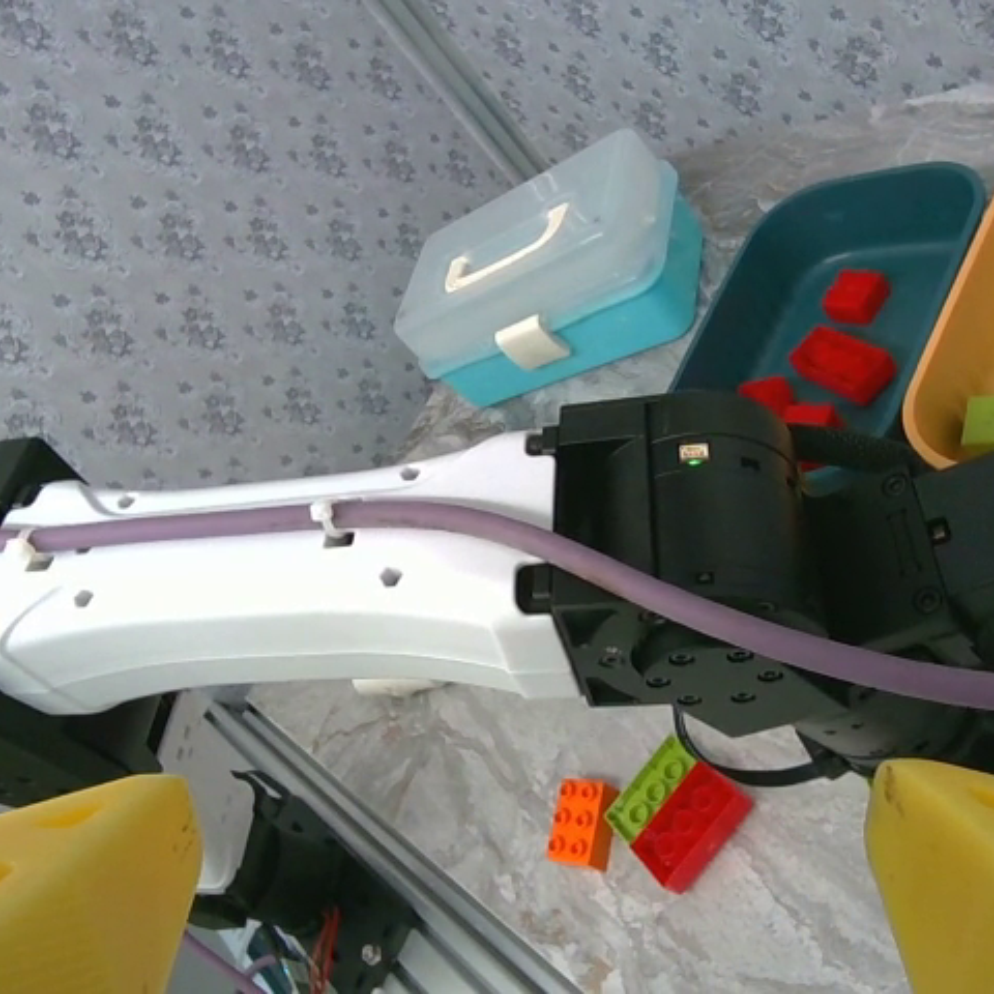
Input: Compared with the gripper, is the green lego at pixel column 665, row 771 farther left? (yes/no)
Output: No.
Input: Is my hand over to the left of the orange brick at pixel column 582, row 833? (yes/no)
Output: Yes.
